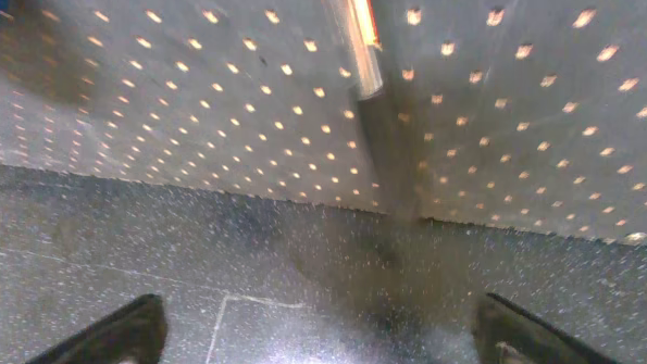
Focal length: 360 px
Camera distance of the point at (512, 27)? 11.9cm
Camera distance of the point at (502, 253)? 23.3cm
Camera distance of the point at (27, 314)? 27.5cm
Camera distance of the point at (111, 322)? 7.9cm
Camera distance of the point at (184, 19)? 14.4cm
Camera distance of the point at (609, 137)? 15.2cm
